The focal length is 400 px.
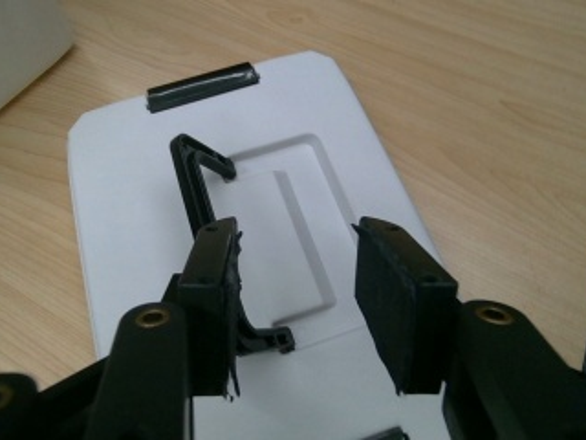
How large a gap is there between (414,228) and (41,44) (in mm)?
262

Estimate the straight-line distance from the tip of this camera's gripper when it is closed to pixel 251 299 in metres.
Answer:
0.086

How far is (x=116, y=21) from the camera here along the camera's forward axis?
0.952 feet

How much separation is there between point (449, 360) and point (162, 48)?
28.3 centimetres

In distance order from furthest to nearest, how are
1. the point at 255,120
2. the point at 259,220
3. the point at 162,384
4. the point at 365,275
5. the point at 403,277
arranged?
the point at 255,120 → the point at 259,220 → the point at 365,275 → the point at 403,277 → the point at 162,384

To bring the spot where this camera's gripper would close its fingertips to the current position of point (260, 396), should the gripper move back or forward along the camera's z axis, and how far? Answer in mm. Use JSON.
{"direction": "forward", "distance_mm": 61}

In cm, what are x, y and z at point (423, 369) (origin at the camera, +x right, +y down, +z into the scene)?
(2.5, 2.8, 7.7)

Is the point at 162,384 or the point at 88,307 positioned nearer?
the point at 162,384

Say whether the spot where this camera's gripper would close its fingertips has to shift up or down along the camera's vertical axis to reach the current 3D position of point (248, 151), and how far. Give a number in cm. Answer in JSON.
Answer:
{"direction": "up", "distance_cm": 4.7}

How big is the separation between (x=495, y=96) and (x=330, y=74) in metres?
0.116

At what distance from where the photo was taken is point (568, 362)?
0.698 feet

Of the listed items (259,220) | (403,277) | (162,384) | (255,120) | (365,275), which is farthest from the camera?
(255,120)

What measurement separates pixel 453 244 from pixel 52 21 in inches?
11.36

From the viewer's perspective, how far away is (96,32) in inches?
11.24

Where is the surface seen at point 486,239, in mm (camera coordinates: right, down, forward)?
(111, 11, 236)

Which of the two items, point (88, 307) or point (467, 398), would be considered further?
point (88, 307)

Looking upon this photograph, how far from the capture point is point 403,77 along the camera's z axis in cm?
27.8

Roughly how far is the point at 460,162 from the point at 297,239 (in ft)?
0.400

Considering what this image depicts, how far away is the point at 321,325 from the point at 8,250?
186 millimetres

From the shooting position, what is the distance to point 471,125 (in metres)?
0.266

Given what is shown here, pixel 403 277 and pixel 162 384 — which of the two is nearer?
pixel 162 384

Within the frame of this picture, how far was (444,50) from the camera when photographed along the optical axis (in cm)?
28.9

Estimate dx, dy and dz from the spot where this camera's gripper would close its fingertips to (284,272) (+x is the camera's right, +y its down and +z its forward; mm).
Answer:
(-5, 17, 85)

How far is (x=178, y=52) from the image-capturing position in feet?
0.920

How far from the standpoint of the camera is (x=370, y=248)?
0.094 meters

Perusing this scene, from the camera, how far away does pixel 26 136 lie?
0.819ft

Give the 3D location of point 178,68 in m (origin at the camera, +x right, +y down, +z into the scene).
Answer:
(-0.081, -0.107, 0.275)
